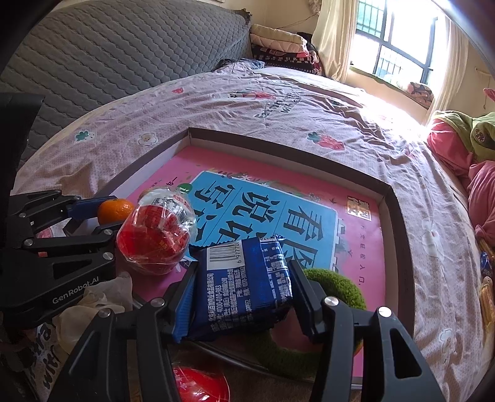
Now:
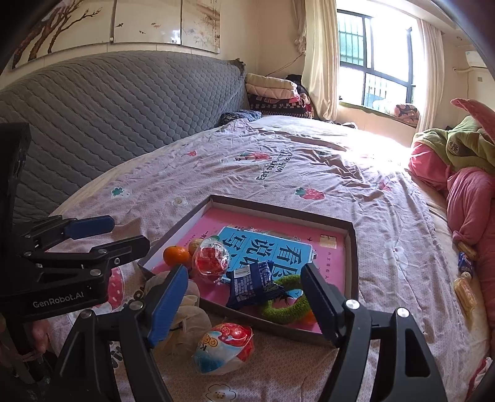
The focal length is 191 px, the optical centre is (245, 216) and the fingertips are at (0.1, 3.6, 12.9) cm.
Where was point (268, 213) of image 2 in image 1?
[271, 155]
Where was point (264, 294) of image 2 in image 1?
[272, 317]
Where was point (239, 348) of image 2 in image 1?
out of view
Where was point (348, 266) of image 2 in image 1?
[389, 250]
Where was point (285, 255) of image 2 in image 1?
[297, 223]
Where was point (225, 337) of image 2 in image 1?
out of view
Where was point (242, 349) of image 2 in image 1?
out of view
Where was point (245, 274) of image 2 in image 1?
[233, 265]
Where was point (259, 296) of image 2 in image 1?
[260, 322]
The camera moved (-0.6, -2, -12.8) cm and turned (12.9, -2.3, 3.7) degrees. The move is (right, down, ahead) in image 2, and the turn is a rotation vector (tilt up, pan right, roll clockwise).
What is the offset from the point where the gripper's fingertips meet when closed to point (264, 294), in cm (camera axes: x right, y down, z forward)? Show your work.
Match in image 1: (272, 317)
Lens distortion: noticeable, but triangulation still works here
Corrected for the turn = (272, 317) rotated by (-12.9, 2.3, -3.7) degrees = (294, 379)
Parallax in y = 379 - 294 = 85 px
Pixels from centre = 379 - 216 = 163 px
Depth = (focal length * move down - pixels from centre * move ahead) / parallax = (191 * (-2) - 163 * (-12.8)) / 85 = (-382 - (-2086.4)) / 85 = 1704.4 / 85 = 20.1 cm
Right of the camera ~ 2.2 cm
Down from the camera ~ 8.8 cm
From the fingertips = (right, down, depth) - fingertips = (2.2, 8.8, 20.1) - (0.1, 3.6, 12.9) = (2.1, 5.2, 7.2) cm
Would closing now pinch that exact spot? no
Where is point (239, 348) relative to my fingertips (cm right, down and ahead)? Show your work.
Match in image 1: out of view, so can't triangulate
Depth ~ 14.4 cm
Right of the camera ~ -0.5 cm
Down from the camera ~ 12.2 cm
From the fingertips = (right, down, depth) - fingertips = (-0.5, 12.2, 14.4) - (0.1, 3.6, 12.9) = (-0.6, 8.6, 1.5) cm
Would closing now pinch that exact spot? no
